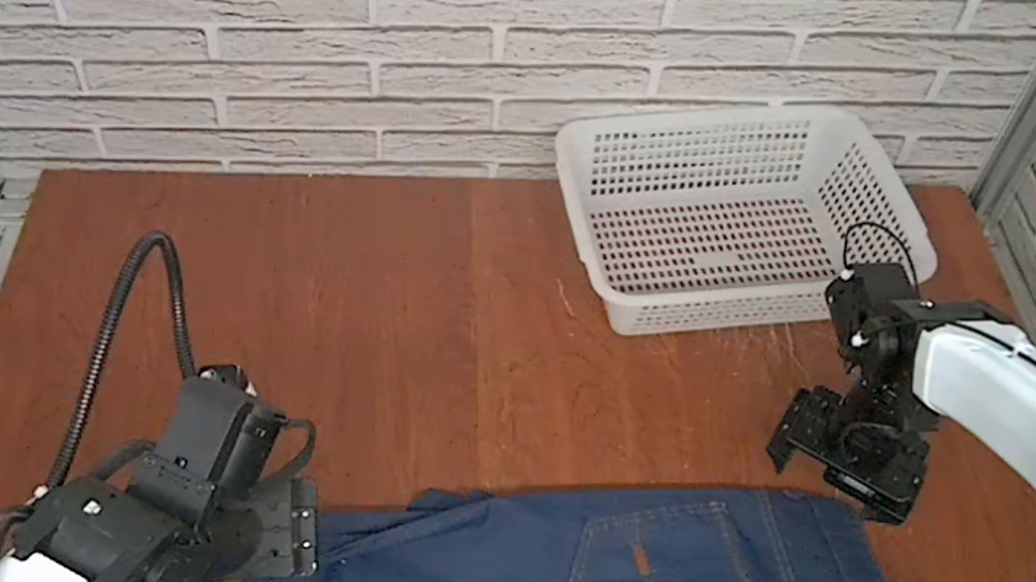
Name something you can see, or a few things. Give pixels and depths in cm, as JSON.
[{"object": "white plastic laundry basket", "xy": [681, 218], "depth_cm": 122.4}]
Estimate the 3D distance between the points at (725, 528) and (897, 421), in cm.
21.3
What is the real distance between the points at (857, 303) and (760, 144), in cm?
42.6
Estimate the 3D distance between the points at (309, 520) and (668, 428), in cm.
44.4
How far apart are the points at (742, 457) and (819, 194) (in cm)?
38.0
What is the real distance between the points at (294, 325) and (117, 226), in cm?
26.7
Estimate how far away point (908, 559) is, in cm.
96.3
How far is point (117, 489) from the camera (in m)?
0.571
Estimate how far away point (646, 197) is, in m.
1.230
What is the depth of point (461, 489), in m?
1.000
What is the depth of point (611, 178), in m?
1.217
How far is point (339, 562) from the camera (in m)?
0.865
